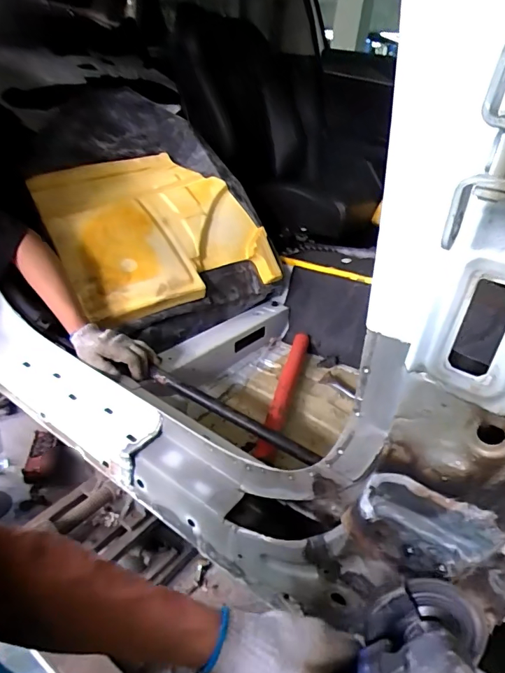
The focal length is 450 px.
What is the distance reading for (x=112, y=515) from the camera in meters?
0.844

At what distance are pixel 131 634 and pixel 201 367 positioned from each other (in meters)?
0.704

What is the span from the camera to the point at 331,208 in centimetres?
142.3

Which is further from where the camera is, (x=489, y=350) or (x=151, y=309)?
(x=151, y=309)

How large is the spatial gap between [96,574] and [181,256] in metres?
0.832

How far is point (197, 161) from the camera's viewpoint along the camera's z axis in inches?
52.31

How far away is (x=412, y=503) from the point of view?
0.408m

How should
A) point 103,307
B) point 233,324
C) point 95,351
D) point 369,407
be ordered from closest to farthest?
point 369,407
point 95,351
point 103,307
point 233,324

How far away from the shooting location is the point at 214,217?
1.215 m

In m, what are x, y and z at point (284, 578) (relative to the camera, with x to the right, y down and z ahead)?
(0.041, 0.311, 0.578)

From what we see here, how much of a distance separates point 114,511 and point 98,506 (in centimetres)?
3.1

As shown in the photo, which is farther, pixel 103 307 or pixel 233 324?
pixel 233 324

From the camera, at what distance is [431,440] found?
1.233 ft

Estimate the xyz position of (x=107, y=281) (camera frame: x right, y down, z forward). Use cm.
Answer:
(-33.5, -12.7, 104.0)

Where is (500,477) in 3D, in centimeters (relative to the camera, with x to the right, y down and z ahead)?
(19.6, 11.1, 35.5)

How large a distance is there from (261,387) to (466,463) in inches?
29.10

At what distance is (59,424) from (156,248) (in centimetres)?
47.5

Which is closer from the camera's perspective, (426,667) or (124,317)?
(426,667)

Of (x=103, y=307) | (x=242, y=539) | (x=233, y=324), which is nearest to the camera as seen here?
(x=242, y=539)

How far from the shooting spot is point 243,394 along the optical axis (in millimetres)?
1063

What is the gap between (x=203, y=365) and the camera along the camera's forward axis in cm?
105.7

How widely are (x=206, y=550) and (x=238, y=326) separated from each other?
614mm

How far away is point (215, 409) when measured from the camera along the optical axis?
86.1cm
